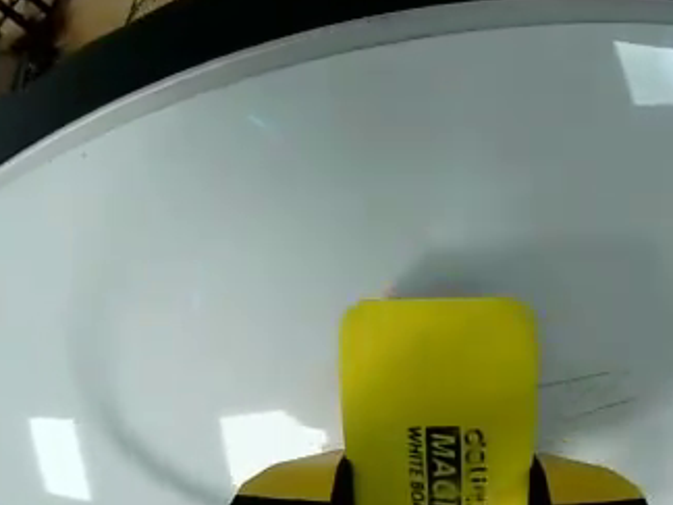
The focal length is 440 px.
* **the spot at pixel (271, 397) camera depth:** 149 mm
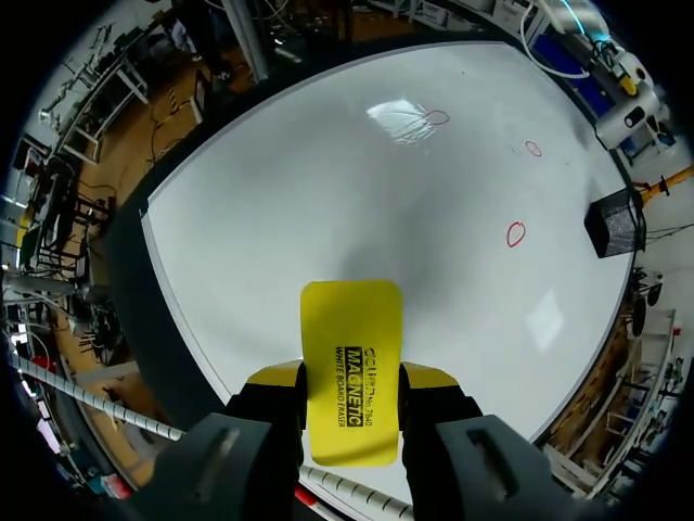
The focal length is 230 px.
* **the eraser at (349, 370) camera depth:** 94 mm
